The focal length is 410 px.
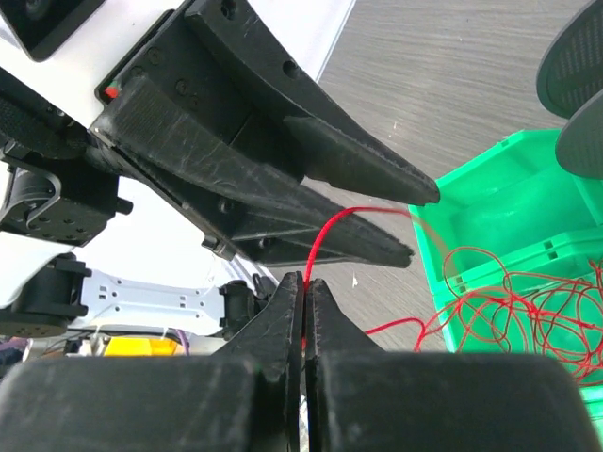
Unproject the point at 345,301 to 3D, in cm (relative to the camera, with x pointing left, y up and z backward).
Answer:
(-6.8, -11.6, -62.2)

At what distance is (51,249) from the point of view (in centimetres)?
33.8

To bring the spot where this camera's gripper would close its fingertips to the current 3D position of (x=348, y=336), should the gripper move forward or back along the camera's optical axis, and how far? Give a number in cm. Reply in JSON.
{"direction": "back", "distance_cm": 6.4}

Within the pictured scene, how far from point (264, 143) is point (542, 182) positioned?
0.374m

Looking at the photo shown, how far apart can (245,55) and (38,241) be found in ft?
0.875

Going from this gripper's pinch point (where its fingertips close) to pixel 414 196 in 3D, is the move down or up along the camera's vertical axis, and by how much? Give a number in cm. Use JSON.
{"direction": "up", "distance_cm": 3.2}

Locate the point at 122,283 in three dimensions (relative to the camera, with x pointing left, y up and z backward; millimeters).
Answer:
(229, -74, -526)

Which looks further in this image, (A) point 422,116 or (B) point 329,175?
(A) point 422,116

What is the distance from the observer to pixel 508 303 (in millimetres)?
390

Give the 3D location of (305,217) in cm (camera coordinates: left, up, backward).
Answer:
(-0.2, 0.3, -15.7)

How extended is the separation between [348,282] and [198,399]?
1.983 ft

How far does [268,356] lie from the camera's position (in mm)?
75

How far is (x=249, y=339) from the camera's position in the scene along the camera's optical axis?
84mm

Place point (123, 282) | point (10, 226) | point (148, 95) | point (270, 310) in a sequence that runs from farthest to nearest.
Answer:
point (123, 282) → point (10, 226) → point (148, 95) → point (270, 310)

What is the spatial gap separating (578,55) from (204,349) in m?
0.795

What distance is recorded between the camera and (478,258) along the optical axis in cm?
46.5

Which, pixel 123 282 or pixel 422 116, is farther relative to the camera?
pixel 422 116

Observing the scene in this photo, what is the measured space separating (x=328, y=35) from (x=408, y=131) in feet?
1.074

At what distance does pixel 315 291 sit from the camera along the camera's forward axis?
119 millimetres

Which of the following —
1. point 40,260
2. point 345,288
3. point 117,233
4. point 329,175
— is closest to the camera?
point 329,175

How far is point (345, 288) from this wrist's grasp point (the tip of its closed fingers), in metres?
0.489

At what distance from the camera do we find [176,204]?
17.5 centimetres

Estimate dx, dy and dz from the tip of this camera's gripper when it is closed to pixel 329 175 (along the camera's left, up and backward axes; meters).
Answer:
(-0.011, 0.043, -0.042)

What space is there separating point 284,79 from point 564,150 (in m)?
0.251

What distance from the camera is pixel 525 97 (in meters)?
0.471

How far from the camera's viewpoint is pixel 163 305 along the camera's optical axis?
0.546 m

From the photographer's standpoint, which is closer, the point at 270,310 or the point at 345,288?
the point at 270,310
